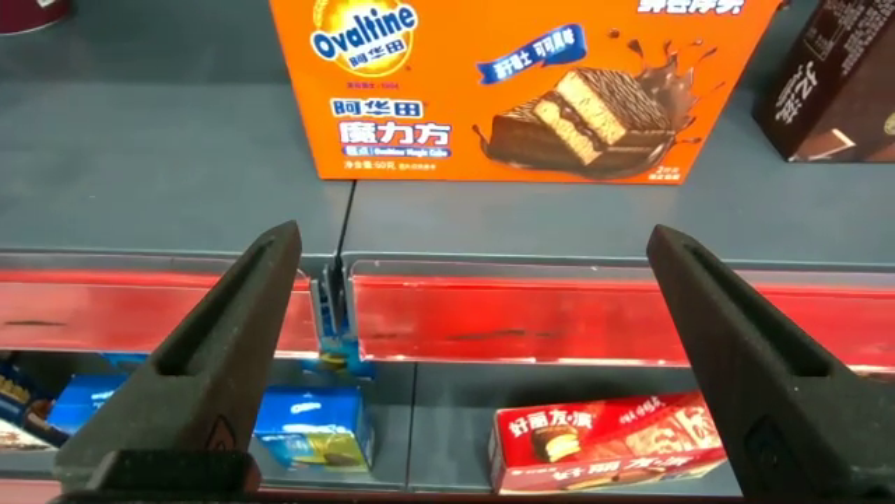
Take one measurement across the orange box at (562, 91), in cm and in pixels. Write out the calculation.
Actual size ≈ 17.7 cm
Opposite edges: (295, 91), (730, 91)
Apparent size = 730 − 295 = 435 px
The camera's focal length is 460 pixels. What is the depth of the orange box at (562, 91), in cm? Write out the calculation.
Distance from the camera = focal length × actual size ÷ apparent size = 460 × 17.7 ÷ 435 = 18.7 cm
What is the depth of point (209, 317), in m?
0.09
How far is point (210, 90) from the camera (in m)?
0.27
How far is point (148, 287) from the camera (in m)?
0.19
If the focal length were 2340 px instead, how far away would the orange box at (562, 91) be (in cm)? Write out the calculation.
Distance from the camera = focal length × actual size ÷ apparent size = 2340 × 17.7 ÷ 435 = 95.2 cm
